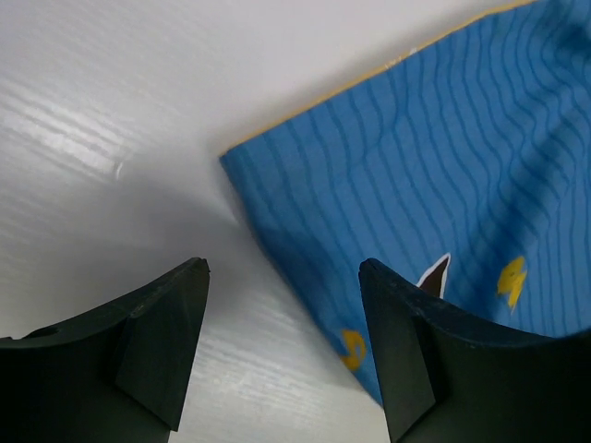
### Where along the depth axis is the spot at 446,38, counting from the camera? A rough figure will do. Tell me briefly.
The distance from the camera to the spot at 446,38 is 18 centimeters.

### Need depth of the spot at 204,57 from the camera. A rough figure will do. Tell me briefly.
Along the camera's viewing axis, the spot at 204,57 is 15 centimeters out.

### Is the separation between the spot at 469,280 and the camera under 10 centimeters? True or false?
false

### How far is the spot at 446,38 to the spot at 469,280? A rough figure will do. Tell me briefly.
The spot at 469,280 lies at a distance from the spot at 446,38 of about 13 centimeters.

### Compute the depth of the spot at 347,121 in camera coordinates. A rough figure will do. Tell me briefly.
In this image, the depth of the spot at 347,121 is roughly 16 centimeters.

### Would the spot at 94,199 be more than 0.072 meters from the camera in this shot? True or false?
true

